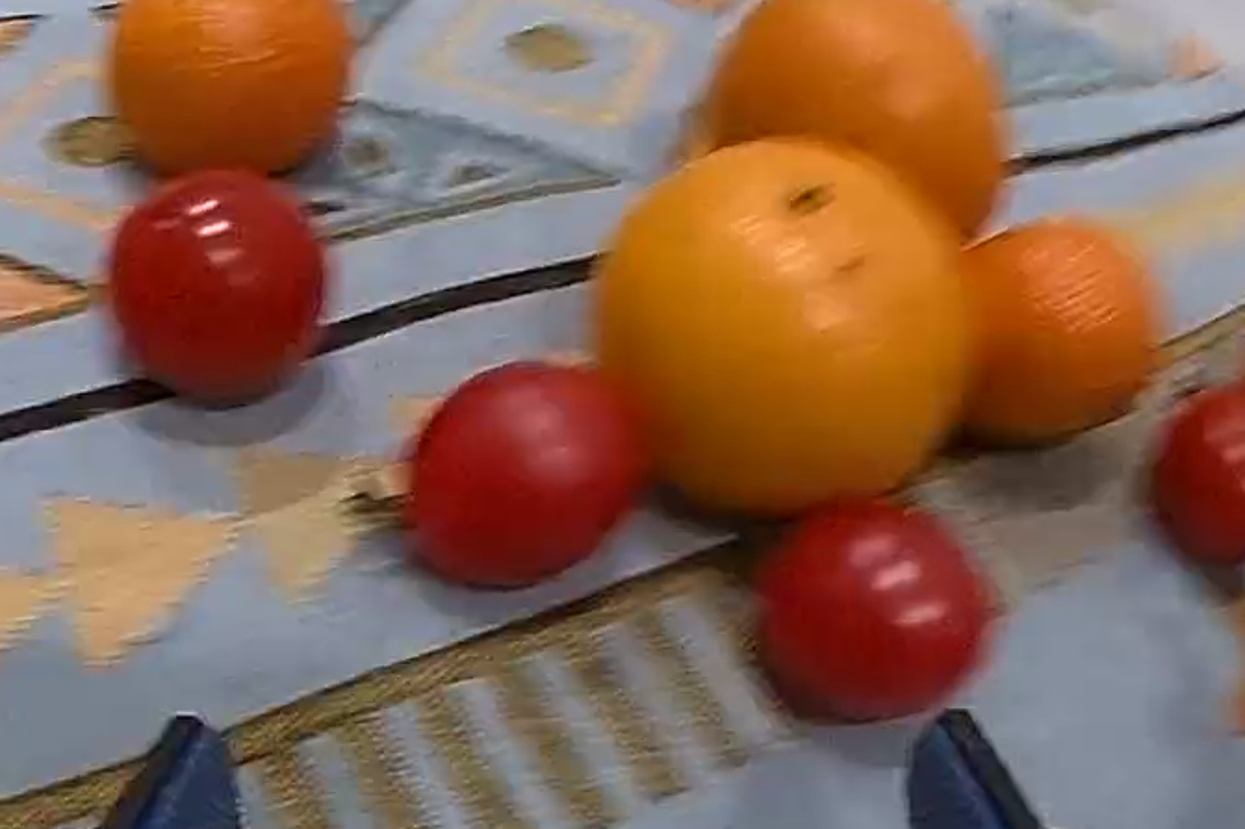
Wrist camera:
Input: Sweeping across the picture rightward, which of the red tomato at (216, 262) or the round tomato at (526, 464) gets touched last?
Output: The round tomato.
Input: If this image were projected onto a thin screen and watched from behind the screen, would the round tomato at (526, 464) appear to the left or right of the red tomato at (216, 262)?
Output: Left.
